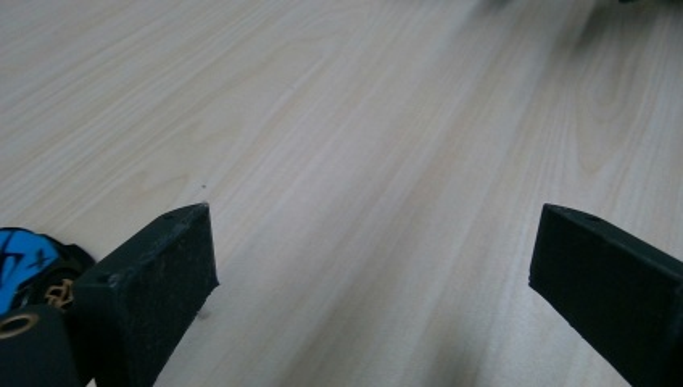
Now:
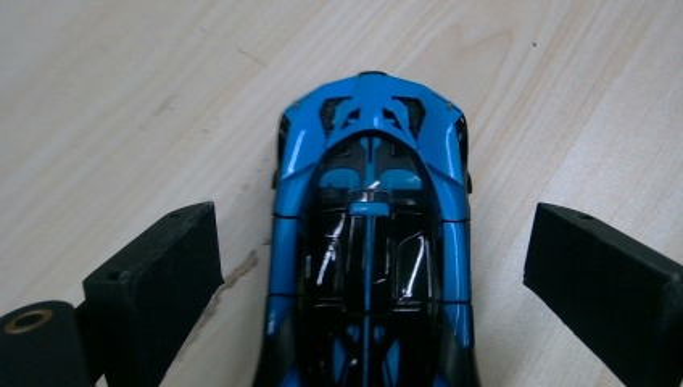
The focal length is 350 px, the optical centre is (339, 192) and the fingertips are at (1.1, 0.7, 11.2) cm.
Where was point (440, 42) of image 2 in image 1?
[122, 189]
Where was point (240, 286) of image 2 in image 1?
out of view
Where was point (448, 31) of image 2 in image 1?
[133, 178]
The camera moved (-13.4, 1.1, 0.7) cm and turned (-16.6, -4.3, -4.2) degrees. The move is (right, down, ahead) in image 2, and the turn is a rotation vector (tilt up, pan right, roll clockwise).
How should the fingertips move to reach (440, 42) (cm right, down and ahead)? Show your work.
In image 1: (122, 189)
Lens distortion: small
With the camera's turn undone = (122, 189) rotated by (16.6, 4.3, 4.2) degrees = (151, 71)
Disparity in x = 151 - 440 = -289 px
Pixels from centre = 151 - 339 = -188 px
Depth = (focal length * move right - pixels from centre * move ahead) / disparity = (350 * (-13.4) - (-188) * 0.7) / (-289) = (-4690 - (-131.6)) / (-289) = -4558.4 / (-289) = 15.8 cm
Right of the camera = (x - centre x) * depth / focal length = (440 - 339) * 15.8 / 350 = 4.6 cm
Down from the camera = (y - centre y) * depth / focal length = (42 - 192) * 15.8 / 350 = -6.8 cm
Offset = (right, down, depth) - fingertips = (4.6, -6.8, 15.8) - (1.1, 0.7, 11.2) = (3.5, -7.5, 4.6) cm
If I closed now, would that point be between the fingertips? no
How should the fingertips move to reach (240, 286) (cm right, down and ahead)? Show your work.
In image 1: out of view, so can't triangulate
Depth by eye ~ 13.1 cm
Right of the camera = (x - centre x) * depth / focal length = (240 - 339) * 13.1 / 350 = -3.7 cm
Down from the camera = (y - centre y) * depth / focal length = (286 - 192) * 13.1 / 350 = 3.5 cm
Offset = (right, down, depth) - fingertips = (-3.7, 3.5, 13.1) - (1.1, 0.7, 11.2) = (-4.8, 2.8, 1.9) cm
If I closed now, would that point be between the fingertips? no
